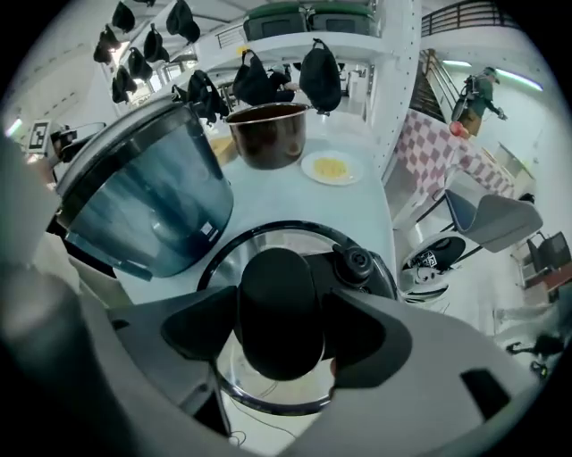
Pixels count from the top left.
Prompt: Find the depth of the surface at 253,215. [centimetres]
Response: 25.0 cm

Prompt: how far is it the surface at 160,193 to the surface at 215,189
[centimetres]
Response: 8.7 cm

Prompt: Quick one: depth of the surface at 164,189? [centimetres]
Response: 11.0 cm

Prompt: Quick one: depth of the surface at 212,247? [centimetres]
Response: 19.7 cm

